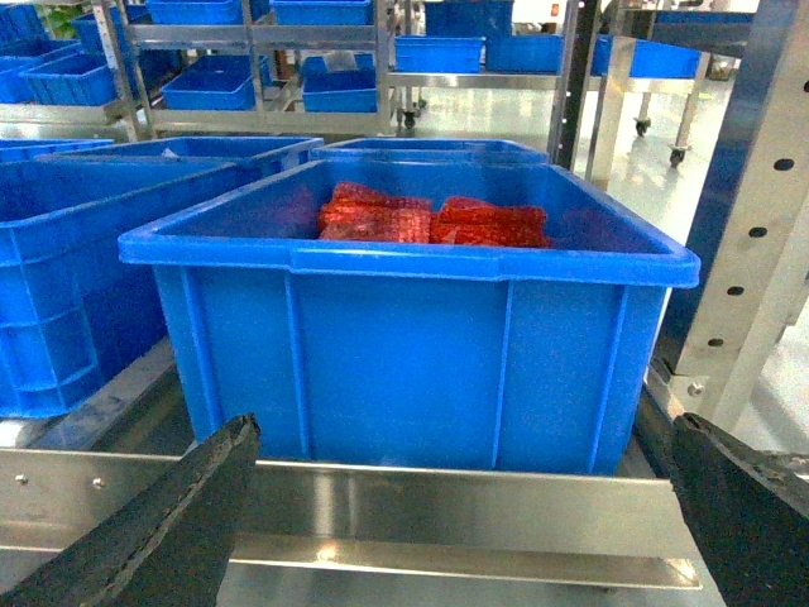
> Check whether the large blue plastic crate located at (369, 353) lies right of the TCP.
No
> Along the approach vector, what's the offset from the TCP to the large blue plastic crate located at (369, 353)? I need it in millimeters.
198mm
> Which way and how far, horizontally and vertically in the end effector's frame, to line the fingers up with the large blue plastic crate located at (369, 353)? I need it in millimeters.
Left by 40mm, then down by 118mm
